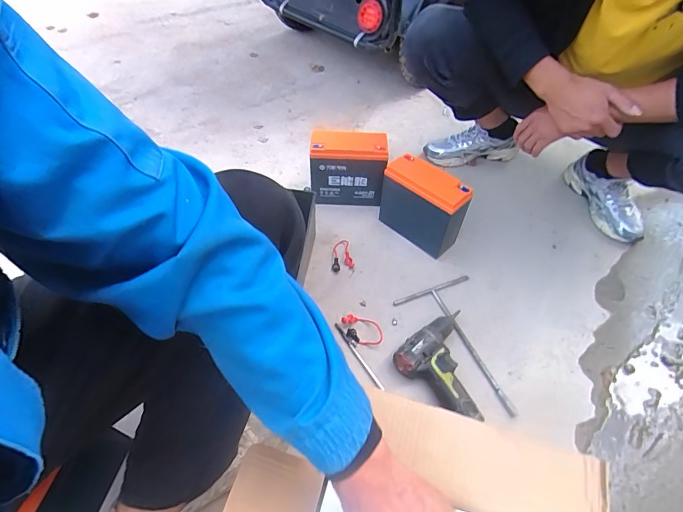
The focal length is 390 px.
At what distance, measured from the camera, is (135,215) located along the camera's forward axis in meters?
0.252

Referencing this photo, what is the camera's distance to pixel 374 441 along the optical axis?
13.66 inches

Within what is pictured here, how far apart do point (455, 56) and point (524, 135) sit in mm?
230

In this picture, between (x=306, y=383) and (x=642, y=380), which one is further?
(x=642, y=380)

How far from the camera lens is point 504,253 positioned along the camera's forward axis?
928 millimetres

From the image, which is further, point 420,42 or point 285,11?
point 285,11

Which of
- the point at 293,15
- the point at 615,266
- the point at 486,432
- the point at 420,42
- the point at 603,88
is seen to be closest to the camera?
the point at 486,432

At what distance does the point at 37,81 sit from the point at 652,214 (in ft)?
4.515

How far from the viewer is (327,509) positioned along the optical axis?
404 millimetres

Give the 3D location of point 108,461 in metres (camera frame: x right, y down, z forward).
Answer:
(-0.357, 0.315, 0.592)

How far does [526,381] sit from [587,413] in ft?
0.387

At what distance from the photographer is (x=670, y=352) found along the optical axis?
803mm

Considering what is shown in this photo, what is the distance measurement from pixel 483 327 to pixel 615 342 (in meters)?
0.282

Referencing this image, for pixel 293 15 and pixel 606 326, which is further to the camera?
pixel 293 15

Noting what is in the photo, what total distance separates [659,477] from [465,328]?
388 mm

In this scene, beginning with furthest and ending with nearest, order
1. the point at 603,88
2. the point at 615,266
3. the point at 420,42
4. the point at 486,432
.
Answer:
the point at 615,266, the point at 420,42, the point at 603,88, the point at 486,432

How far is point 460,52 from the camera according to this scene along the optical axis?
81.5 cm

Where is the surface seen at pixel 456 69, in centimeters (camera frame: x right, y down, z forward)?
(25.0, -40.6, 84.0)

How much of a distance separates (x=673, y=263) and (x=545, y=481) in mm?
859

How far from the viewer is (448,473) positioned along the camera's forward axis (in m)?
0.436

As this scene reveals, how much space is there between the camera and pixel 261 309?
301 millimetres

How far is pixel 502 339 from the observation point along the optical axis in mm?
781

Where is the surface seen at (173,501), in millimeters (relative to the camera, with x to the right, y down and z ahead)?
(-219, 319, 502)
